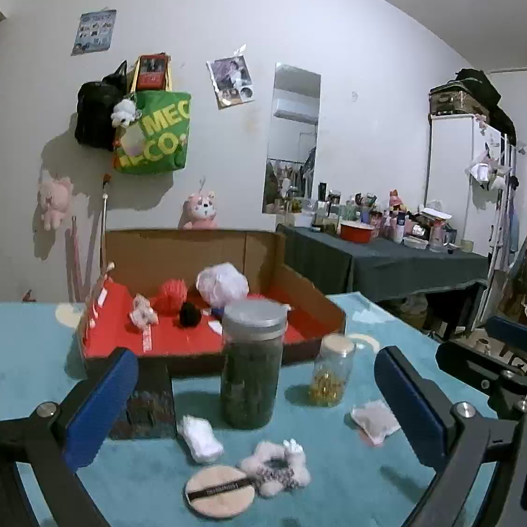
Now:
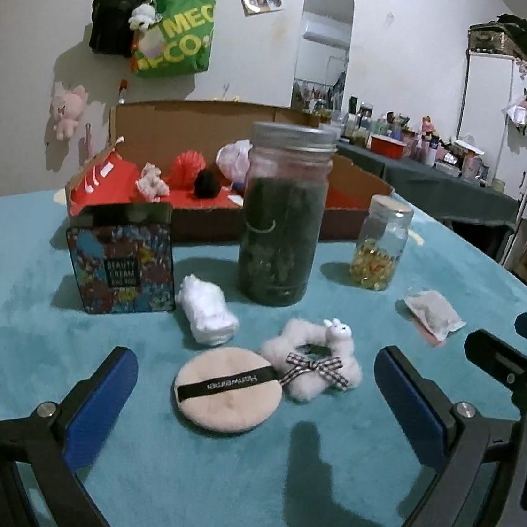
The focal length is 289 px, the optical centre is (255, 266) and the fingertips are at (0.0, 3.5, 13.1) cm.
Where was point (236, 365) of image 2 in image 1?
[224, 477]
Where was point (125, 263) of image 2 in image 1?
[140, 411]
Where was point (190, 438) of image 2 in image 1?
[198, 521]
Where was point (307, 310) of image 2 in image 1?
[272, 433]
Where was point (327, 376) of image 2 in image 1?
[284, 481]
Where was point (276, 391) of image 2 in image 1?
[251, 492]
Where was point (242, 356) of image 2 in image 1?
[227, 471]
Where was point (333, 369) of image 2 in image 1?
[288, 476]
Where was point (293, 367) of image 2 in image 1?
[261, 477]
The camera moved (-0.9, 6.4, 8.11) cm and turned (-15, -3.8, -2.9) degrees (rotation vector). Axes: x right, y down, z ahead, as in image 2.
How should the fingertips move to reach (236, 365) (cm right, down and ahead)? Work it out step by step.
Match in image 1: (224, 477)
Lens distortion: too large to triangulate
Depth by eye ≈ 14.8 cm
Right of the camera ≈ -1.0 cm
Down from the camera ≈ 5.3 cm
From the fingertips = (right, down, depth) − fingertips = (-1.0, 5.3, 14.8) − (0.0, 3.5, 13.1) = (-1.0, 1.8, 1.7) cm
Would closing now pinch that exact spot? no
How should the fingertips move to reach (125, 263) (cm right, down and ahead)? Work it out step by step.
Match in image 1: (140, 411)
Lens distortion: too large to triangulate
Depth by eye ≈ 16.6 cm
Right of the camera ≈ -8.1 cm
Down from the camera ≈ -0.2 cm
From the fingertips = (right, down, depth) − fingertips = (-8.1, -0.2, 16.6) − (0.0, 3.5, 13.1) = (-8.1, -3.7, 3.5) cm
Would closing now pinch that exact spot? no
